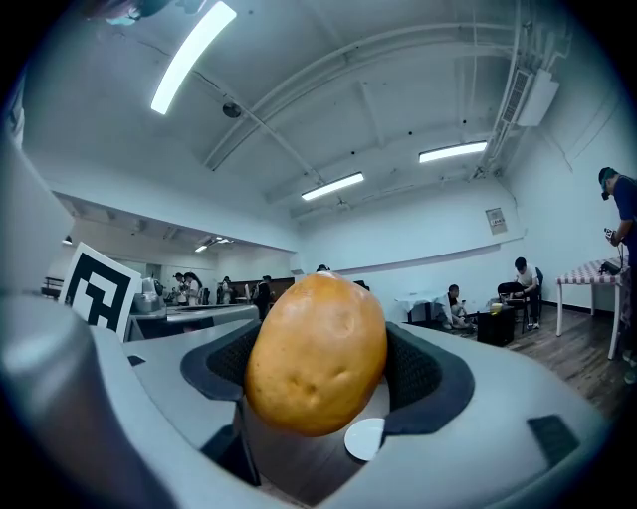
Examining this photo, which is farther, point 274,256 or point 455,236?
point 274,256

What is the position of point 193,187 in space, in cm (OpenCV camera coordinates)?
(-237.9, -117.2, 224.0)

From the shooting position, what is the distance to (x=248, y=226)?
10.860 ft

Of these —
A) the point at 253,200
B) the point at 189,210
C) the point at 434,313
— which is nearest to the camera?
the point at 189,210

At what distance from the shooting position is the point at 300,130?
2.202 meters

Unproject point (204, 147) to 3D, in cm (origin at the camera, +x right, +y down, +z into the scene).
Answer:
(-220.0, -194.6, 213.6)

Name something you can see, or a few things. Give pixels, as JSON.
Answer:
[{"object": "potato", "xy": [316, 354]}]

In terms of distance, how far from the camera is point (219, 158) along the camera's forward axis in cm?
244.8

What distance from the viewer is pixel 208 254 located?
684.8 centimetres

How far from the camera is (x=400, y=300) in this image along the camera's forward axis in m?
2.539

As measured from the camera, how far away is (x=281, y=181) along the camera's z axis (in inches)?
136.71

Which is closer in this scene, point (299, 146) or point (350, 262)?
point (299, 146)

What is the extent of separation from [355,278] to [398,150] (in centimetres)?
317.6

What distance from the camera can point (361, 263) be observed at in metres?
3.881

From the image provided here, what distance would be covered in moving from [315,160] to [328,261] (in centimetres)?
269.3

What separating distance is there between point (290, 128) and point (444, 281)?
4.387 m

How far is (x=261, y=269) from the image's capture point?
18.824 feet

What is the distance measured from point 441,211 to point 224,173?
5078 mm
